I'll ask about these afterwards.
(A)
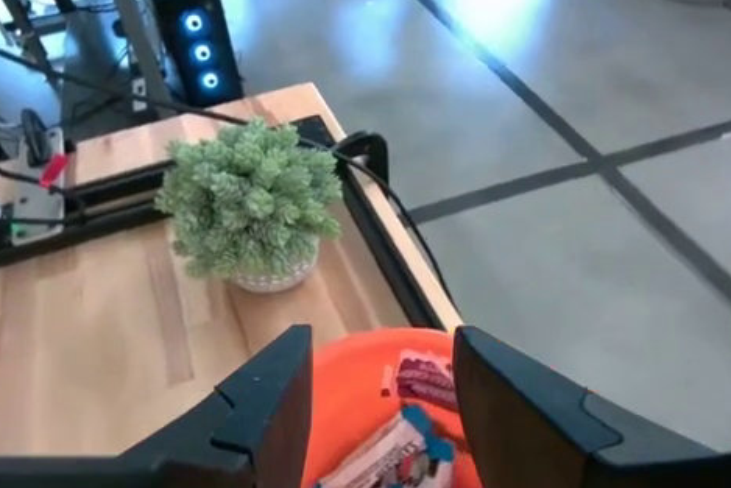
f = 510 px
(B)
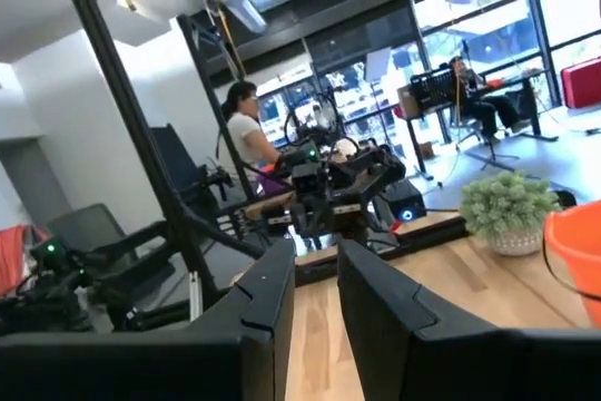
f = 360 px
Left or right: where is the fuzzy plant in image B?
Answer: right
